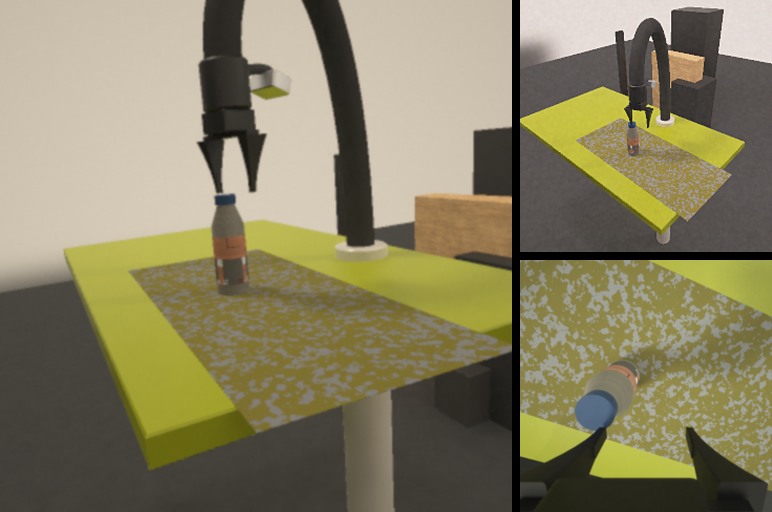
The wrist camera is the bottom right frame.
The bottle lies to the gripper's left.
